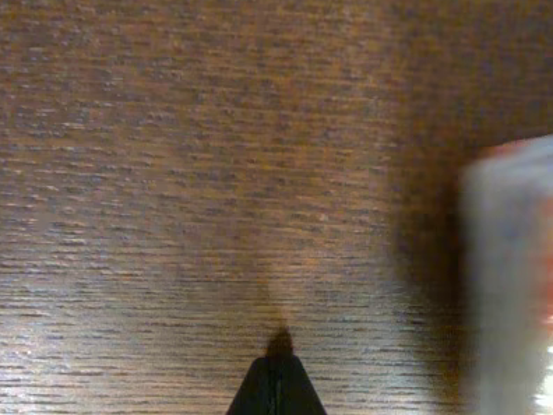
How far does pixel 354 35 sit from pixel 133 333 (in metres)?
0.074

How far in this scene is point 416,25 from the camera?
0.079 meters

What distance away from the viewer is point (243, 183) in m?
0.087

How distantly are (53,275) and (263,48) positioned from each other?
62mm

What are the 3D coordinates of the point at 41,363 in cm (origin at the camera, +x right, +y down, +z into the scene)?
(-5.2, 3.5, 9.9)

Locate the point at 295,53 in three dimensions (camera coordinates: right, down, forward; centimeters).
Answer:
(0.3, -2.7, 8.1)

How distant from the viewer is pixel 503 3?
0.078 metres

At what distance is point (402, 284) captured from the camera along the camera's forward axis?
0.299 ft

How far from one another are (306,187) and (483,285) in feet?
0.134

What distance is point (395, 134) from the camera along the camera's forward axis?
0.084 meters

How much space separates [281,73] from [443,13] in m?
0.030

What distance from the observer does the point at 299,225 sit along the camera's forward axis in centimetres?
8.9

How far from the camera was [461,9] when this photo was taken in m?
0.078

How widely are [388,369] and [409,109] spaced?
2.13 inches

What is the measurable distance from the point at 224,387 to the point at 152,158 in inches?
2.04

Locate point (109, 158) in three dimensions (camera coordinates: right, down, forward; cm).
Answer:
(-3.2, -0.9, 8.7)

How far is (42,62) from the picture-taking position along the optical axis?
8.3cm

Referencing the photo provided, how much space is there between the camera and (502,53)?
80 millimetres
